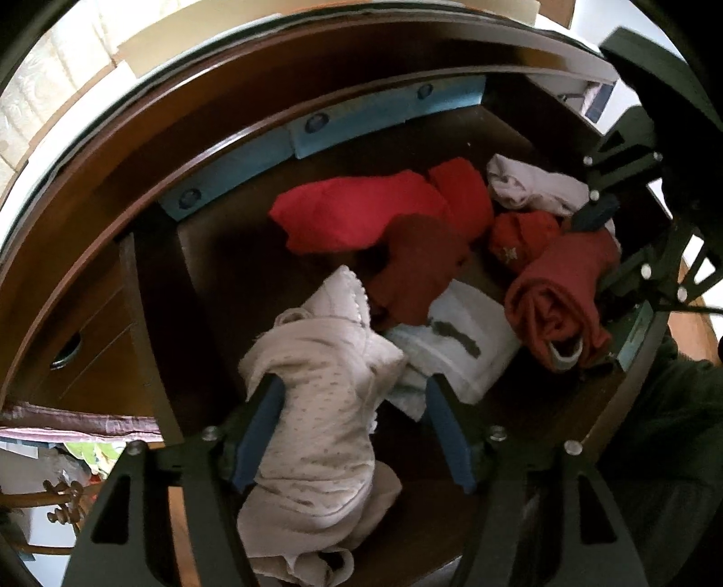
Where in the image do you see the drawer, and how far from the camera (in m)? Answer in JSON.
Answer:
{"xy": [217, 289], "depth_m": 0.194}

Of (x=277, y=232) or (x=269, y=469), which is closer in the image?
(x=269, y=469)

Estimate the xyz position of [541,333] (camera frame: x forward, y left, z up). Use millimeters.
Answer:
(109, -89, -11)

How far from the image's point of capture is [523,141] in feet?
0.805

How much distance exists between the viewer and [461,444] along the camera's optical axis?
69 mm

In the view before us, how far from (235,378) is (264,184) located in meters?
0.173

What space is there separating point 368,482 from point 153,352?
10.7cm

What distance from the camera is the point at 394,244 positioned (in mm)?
153

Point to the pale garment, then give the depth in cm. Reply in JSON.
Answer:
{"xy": [316, 407], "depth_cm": 10.2}

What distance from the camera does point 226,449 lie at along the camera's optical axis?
0.066 metres

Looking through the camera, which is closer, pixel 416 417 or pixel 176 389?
pixel 176 389

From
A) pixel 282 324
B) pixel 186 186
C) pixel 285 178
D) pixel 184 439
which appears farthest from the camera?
pixel 285 178

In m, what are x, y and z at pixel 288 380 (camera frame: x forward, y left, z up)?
(0.111, 0.027, -0.030)

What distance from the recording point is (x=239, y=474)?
6.2 cm

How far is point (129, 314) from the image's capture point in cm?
10.6

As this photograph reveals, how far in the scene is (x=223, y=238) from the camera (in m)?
0.210

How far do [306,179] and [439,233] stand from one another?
145 millimetres

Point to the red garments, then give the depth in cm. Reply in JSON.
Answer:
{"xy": [362, 212], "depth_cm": 16.1}

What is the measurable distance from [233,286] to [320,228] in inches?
3.30

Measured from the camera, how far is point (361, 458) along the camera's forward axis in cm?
9.4
